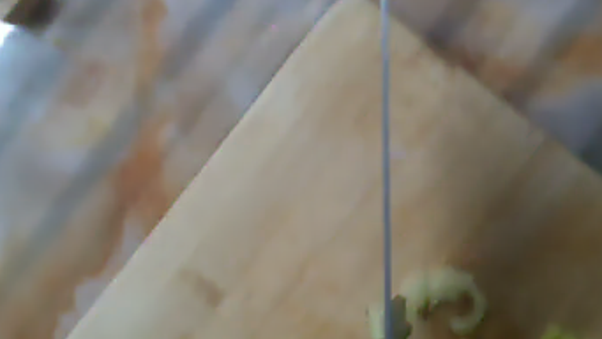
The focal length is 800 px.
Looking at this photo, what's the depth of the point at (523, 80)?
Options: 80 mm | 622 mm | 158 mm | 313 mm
313 mm

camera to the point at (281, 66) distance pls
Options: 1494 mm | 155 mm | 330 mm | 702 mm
330 mm

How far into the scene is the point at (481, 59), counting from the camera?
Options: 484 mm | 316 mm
316 mm

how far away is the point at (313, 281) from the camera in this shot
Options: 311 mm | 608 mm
311 mm

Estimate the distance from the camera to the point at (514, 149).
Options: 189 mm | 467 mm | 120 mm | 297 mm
297 mm

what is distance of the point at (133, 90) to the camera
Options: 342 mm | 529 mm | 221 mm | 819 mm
342 mm

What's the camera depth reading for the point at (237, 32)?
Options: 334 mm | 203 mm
334 mm

